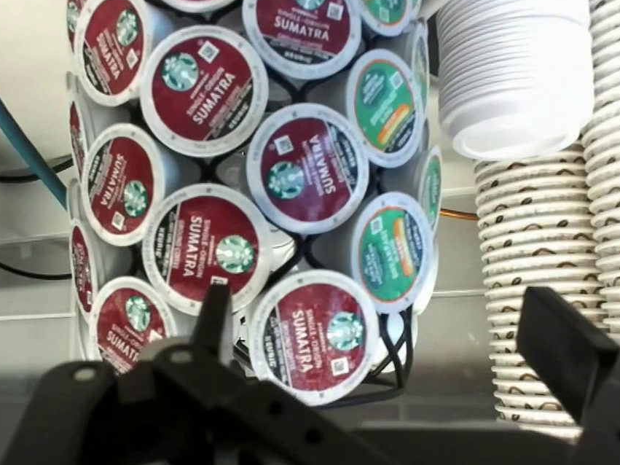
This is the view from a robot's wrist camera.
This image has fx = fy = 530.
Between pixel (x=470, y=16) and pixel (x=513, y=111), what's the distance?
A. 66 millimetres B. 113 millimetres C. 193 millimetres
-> A
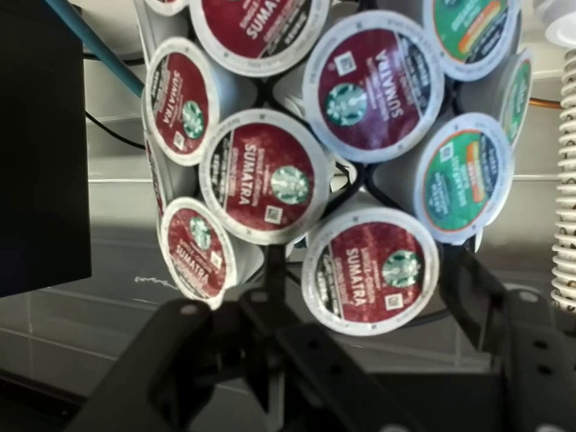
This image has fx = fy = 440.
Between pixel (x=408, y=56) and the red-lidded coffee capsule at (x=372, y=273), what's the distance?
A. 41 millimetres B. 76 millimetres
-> B
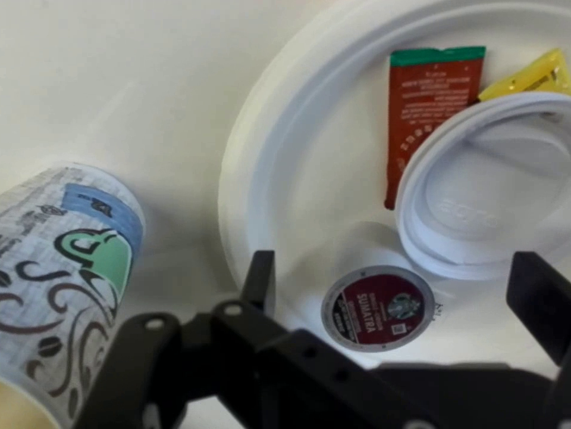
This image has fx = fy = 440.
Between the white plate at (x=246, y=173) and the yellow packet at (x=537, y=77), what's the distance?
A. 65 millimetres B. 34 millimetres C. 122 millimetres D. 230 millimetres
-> C
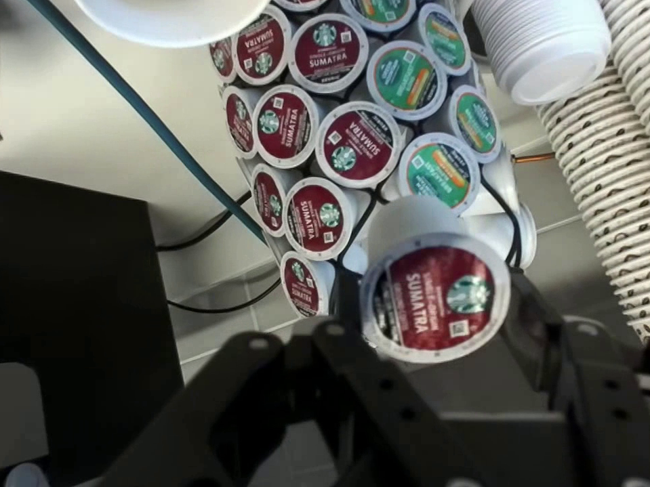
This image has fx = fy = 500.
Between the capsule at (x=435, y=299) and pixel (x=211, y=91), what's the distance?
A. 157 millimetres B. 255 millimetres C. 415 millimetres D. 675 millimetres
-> C
